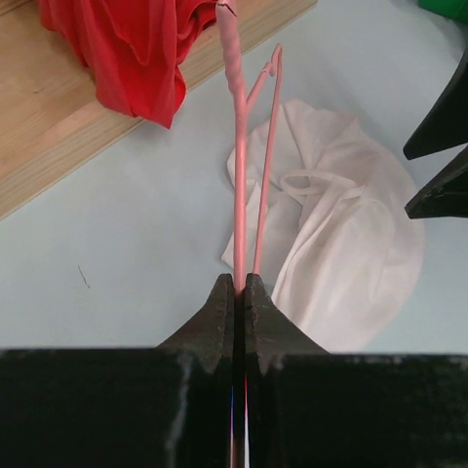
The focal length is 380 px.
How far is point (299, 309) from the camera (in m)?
0.358
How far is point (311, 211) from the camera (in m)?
0.383
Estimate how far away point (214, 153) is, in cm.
40.9
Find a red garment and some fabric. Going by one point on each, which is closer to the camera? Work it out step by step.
Red garment: pixel (135, 43), depth ≈ 30.5 cm
Fabric: pixel (344, 248), depth ≈ 36.7 cm
Comparison: 30.5 < 36.7
Closer: red garment
